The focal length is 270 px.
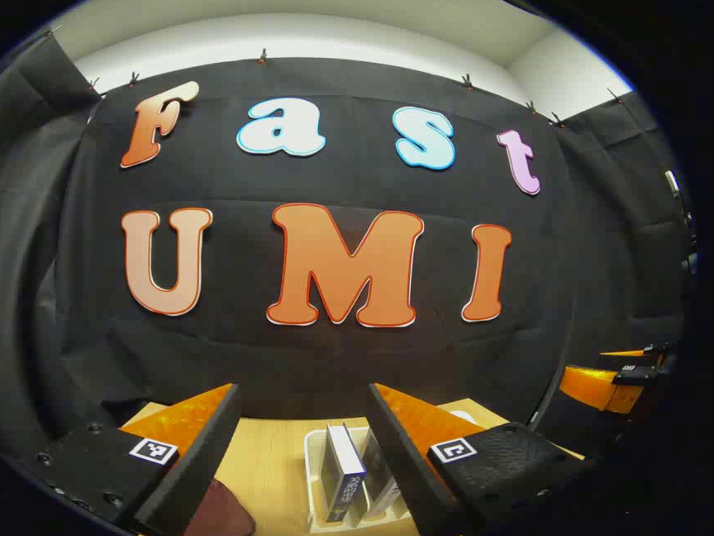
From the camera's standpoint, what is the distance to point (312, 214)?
59.7 cm

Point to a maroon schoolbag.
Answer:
(214,521)

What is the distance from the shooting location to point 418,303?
678 mm

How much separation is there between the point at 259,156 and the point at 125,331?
671 millimetres

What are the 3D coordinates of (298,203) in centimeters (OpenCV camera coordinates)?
(-13.2, -17.1, 58.9)

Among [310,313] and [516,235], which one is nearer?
[310,313]

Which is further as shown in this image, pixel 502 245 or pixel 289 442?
pixel 502 245

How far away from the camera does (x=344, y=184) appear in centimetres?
62.3

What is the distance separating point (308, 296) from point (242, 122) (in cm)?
55.1

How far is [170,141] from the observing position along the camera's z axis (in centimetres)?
50.2

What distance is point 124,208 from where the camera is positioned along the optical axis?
0.494 m

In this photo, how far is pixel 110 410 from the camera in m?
0.416

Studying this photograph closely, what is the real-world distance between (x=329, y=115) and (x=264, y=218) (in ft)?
1.259

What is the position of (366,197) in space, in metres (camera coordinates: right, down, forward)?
(0.029, -0.197, 0.636)

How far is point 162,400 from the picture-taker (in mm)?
535

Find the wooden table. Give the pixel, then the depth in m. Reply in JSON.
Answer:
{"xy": [267, 468], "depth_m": 0.422}

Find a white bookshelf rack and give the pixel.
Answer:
[313,479]

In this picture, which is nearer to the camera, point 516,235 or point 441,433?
point 441,433

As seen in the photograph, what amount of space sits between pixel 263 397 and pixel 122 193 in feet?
2.503

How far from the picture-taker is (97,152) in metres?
0.443
